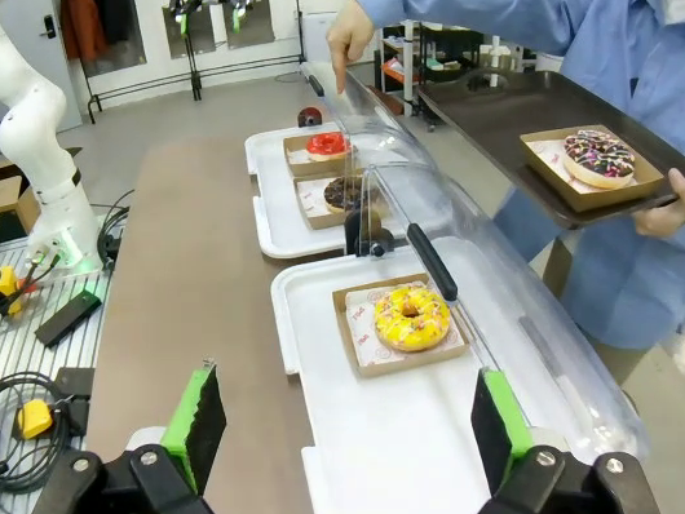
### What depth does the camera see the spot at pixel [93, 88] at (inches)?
approx. 145.5 inches

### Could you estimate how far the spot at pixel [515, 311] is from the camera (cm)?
approx. 58.0 centimetres

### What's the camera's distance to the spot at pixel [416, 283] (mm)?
approx. 609 millimetres

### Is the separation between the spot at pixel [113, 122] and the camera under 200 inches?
yep

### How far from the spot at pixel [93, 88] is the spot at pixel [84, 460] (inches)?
approx. 178.0 inches

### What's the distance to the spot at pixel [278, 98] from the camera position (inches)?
approx. 141.4 inches

